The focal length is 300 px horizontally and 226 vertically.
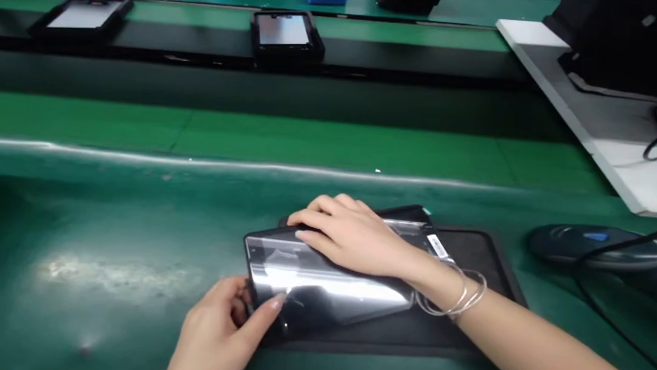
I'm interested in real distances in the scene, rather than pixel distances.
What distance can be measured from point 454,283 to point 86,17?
95.3 cm

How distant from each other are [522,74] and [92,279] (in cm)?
86.9

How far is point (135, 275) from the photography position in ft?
1.08

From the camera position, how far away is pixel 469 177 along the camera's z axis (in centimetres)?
45.7

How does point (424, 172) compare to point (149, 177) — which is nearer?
point (149, 177)

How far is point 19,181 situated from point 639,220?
80.9 cm

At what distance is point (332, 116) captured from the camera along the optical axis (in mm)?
510

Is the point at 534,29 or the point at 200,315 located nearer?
the point at 200,315

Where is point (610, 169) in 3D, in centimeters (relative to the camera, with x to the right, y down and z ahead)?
(41.5, -3.5, 47.9)

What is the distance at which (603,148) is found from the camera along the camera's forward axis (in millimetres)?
498

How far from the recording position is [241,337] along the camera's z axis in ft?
0.86

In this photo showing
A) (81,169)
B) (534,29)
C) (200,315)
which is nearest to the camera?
(200,315)

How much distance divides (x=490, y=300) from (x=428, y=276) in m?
0.06

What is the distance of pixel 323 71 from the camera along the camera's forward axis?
582 mm

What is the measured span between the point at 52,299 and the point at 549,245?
536 millimetres

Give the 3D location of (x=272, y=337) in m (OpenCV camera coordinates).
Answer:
(-0.054, 0.184, 0.312)

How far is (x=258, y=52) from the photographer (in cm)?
57.6

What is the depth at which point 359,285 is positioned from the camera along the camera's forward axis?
1.065 feet

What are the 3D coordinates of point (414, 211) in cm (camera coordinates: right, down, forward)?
(10.1, 3.9, 38.0)

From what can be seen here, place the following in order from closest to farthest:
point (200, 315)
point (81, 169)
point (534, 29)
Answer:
point (200, 315)
point (81, 169)
point (534, 29)

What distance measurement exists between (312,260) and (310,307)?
54 millimetres

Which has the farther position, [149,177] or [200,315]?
[149,177]

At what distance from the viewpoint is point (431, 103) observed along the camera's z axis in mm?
560
